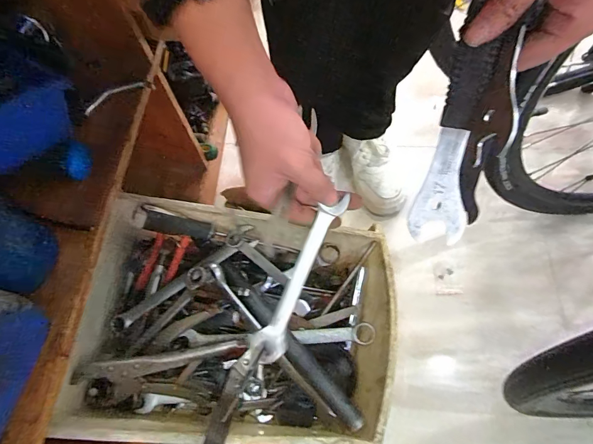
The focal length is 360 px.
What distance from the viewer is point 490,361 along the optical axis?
2.103 ft

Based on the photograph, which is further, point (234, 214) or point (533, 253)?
point (533, 253)

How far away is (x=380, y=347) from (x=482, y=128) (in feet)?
1.092

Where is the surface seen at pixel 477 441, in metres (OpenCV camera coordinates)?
(0.308, 0.374, 0.607)

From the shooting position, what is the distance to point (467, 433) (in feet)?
2.023

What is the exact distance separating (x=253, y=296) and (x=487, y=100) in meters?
0.362

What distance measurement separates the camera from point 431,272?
683 millimetres

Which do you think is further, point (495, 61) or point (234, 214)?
point (234, 214)

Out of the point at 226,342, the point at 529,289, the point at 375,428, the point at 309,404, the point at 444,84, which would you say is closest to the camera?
the point at 375,428

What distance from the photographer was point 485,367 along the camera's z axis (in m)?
0.639

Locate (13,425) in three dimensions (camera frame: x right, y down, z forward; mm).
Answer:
(-236, 170, 298)

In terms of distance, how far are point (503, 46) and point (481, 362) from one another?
1.882ft

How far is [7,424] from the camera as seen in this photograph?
0.296 m

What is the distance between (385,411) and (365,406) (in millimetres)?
56

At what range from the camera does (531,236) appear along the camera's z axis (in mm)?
719

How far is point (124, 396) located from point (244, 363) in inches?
6.64

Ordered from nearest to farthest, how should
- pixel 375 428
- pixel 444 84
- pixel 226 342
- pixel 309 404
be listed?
1. pixel 375 428
2. pixel 226 342
3. pixel 309 404
4. pixel 444 84

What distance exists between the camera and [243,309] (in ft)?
1.601

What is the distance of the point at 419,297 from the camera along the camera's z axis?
0.684 metres

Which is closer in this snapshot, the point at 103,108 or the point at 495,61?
the point at 495,61

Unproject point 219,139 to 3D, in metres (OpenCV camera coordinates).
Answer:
(-0.180, -0.193, 0.837)

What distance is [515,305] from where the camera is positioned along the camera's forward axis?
664 millimetres

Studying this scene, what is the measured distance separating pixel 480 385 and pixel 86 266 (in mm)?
656
